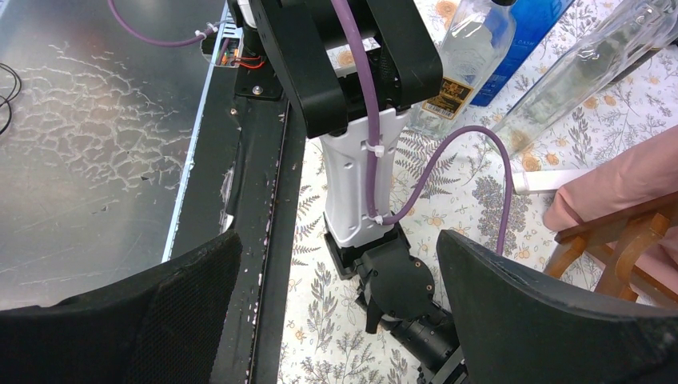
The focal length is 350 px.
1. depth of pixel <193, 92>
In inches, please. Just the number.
20.6
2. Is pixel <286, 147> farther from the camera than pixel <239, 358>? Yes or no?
yes
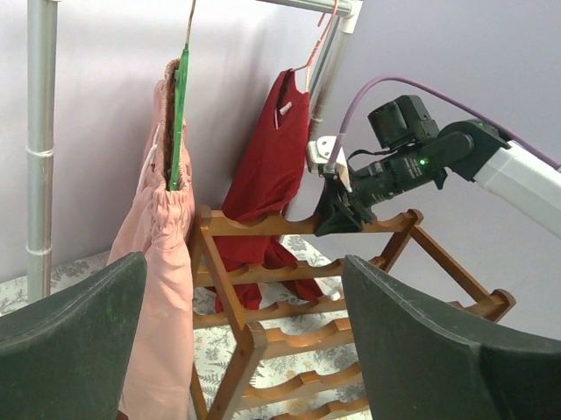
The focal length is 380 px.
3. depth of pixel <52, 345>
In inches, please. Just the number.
2.9
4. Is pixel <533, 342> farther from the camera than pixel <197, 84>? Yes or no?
no
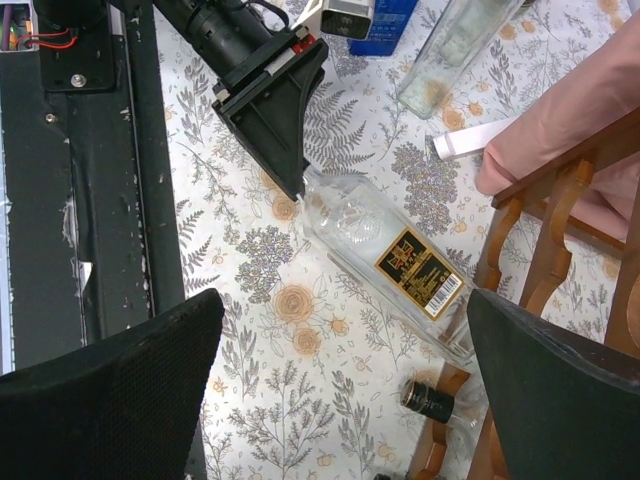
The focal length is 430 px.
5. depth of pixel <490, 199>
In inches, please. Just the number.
20.9
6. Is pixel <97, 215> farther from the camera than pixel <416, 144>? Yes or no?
no
